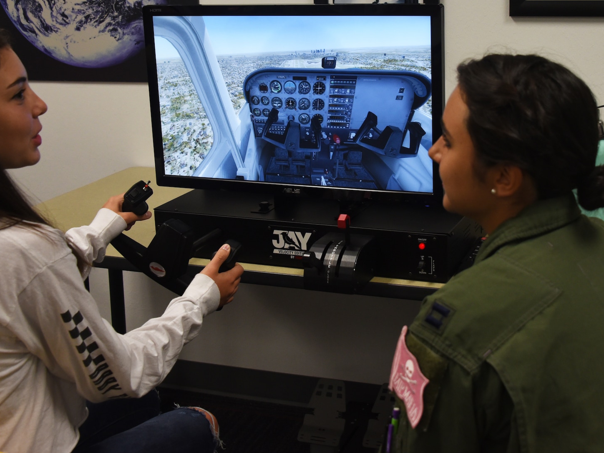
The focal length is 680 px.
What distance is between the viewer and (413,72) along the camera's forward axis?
56.6 inches

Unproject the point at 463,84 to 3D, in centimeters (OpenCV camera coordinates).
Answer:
(22, -19, 91)

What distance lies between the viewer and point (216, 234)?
1546mm

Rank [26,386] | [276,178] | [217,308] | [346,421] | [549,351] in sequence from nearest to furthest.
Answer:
[549,351]
[26,386]
[217,308]
[276,178]
[346,421]

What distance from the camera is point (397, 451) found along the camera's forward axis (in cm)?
85

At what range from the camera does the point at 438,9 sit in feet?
4.52

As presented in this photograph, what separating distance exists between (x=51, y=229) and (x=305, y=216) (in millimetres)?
656

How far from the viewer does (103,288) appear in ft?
8.19

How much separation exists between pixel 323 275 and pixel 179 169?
55cm

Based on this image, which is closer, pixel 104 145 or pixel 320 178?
pixel 320 178

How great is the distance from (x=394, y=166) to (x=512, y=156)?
68 centimetres

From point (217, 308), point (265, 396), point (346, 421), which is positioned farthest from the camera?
point (265, 396)

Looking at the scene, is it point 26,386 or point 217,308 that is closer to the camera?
point 26,386

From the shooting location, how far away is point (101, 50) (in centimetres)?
222

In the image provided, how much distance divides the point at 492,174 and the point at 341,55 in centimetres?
70

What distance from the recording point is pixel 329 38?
1.49 meters

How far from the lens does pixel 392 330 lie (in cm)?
219

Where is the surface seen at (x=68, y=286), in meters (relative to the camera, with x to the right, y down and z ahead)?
(-0.34, 0.09, 0.99)

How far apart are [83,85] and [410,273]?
1422mm

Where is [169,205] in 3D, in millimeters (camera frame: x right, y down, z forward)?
(-321, -50, 1646)

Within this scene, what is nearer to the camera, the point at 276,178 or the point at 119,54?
the point at 276,178

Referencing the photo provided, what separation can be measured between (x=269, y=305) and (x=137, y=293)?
19.9 inches

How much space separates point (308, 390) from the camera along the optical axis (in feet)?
7.72
